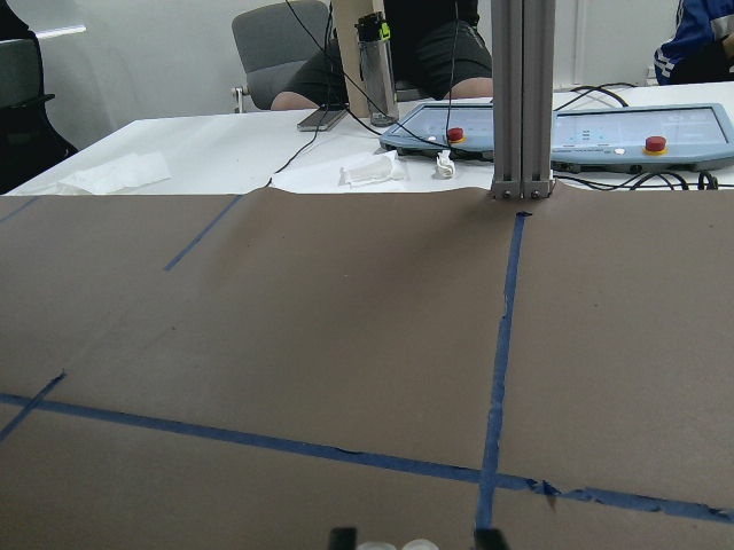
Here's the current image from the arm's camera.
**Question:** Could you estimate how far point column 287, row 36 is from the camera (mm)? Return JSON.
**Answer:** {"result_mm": 2321}

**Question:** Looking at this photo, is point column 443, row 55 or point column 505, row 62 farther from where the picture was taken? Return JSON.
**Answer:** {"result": "point column 443, row 55"}

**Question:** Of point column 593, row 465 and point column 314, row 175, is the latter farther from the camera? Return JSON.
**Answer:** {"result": true}

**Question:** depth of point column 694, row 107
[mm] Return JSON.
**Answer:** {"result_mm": 951}

